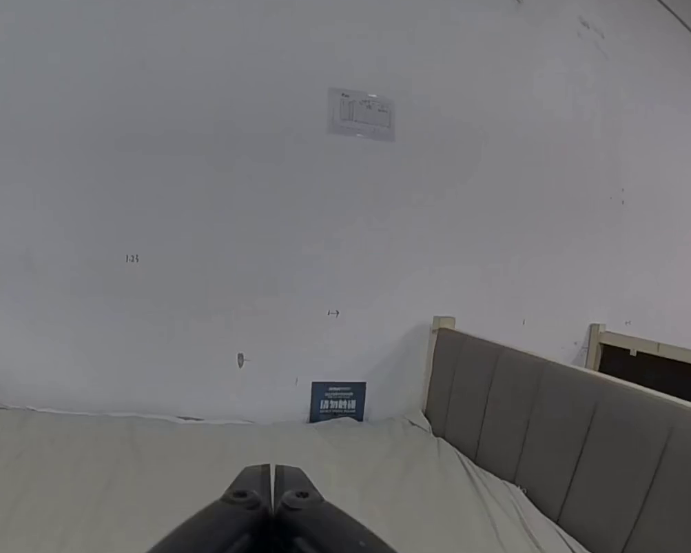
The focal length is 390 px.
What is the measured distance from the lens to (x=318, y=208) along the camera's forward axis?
1168mm

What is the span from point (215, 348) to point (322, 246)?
0.441 m

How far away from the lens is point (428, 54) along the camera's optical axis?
126.9 cm

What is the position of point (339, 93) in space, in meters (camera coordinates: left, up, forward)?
(0.004, 0.588, 1.182)

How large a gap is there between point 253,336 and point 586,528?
95.9 cm

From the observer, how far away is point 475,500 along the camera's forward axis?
670 mm

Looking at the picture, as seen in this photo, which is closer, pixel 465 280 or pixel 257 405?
pixel 257 405

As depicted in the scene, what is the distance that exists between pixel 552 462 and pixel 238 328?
87.7cm

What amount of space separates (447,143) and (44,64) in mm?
1389

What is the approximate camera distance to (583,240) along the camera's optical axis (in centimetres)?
146.4

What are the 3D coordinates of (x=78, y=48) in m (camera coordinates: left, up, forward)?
(0.830, 0.773, 0.934)

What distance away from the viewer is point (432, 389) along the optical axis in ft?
3.699

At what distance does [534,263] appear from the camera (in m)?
1.393

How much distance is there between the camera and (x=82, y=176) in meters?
0.964

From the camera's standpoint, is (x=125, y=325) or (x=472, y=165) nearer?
(x=125, y=325)

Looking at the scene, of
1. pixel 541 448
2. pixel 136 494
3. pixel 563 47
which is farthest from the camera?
pixel 563 47

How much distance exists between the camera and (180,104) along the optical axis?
3.424 ft

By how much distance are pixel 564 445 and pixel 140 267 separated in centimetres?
112.6

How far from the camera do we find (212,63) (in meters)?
1.067

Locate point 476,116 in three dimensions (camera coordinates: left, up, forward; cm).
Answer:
(-48.9, 57.5, 132.0)

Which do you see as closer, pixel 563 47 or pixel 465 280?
pixel 465 280

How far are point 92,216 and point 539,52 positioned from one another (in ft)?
6.017

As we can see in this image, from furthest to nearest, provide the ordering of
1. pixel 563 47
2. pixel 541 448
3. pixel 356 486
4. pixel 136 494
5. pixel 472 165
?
1. pixel 563 47
2. pixel 472 165
3. pixel 356 486
4. pixel 541 448
5. pixel 136 494
